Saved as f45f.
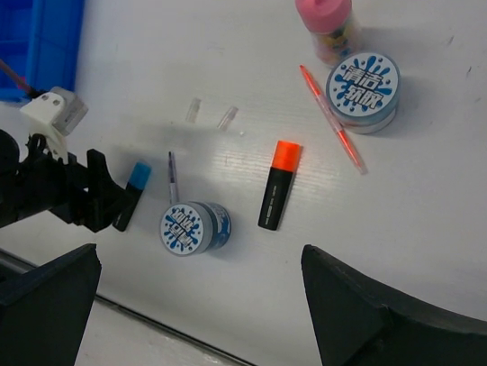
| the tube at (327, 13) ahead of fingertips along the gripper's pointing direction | 22 centimetres. |
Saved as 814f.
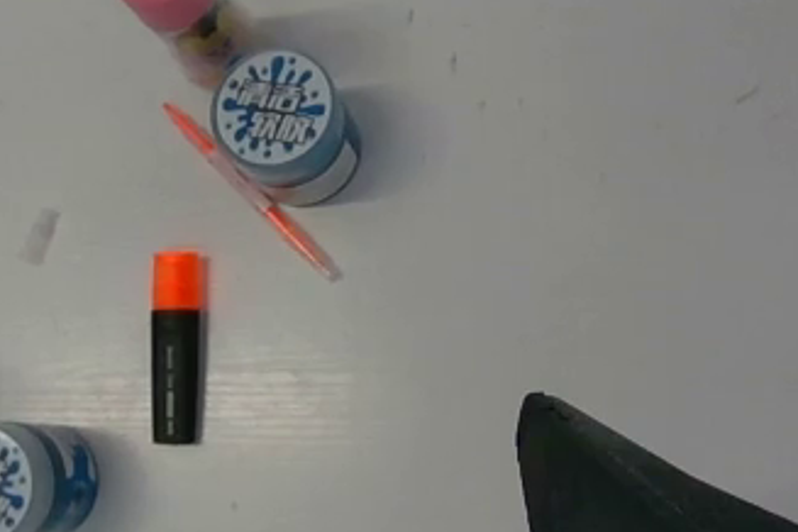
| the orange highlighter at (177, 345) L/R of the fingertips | Left. |
